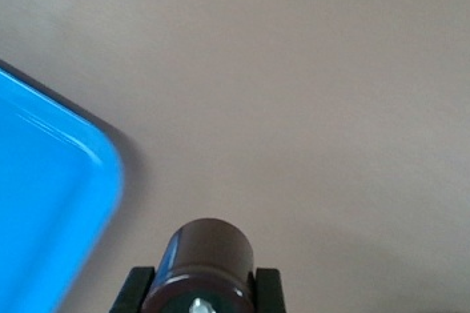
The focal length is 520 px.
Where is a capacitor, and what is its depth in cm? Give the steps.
Position in the image: (201, 292)
Endpoints: (142, 303), (255, 296)
Size in pixels = sqrt((255 - 142)^2 + (303 - 296)^2) = 113 px
Real size ≈ 2.9 cm
Depth = focal length * real size / size in pixels = 520 * 2.9 / 113 = 13.3 cm
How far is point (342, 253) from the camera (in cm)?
32.9
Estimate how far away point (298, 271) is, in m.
0.330
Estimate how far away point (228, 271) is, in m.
0.136
